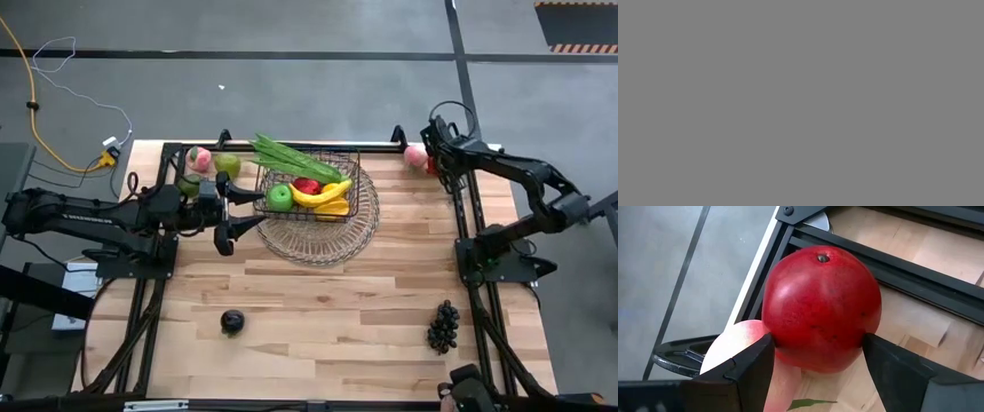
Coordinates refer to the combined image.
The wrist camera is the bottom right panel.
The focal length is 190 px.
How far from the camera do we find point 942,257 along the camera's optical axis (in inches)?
4.99

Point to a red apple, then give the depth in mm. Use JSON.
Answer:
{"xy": [821, 309], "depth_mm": 91}

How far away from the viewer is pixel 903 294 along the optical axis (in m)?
0.14

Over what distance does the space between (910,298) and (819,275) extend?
89 millimetres

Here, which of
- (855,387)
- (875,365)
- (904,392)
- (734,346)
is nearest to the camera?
(904,392)

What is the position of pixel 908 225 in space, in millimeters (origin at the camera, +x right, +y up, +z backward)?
(76, 61, -135)

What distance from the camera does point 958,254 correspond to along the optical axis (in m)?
0.12

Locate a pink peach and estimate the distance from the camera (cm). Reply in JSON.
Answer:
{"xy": [739, 336], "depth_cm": 12.1}

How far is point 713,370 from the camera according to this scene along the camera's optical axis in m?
0.06

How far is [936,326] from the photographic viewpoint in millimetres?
134

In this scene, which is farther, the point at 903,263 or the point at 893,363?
the point at 903,263

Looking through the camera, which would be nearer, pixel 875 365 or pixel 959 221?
pixel 875 365

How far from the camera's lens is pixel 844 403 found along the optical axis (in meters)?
0.16

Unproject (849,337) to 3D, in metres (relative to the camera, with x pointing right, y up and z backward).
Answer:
(0.024, -0.015, -0.099)

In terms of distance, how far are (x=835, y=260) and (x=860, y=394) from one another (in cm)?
11.8

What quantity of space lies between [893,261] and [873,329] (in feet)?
0.18

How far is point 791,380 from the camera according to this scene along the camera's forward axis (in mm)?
130

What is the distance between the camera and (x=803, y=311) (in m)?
0.09

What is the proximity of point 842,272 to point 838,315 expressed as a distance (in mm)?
22
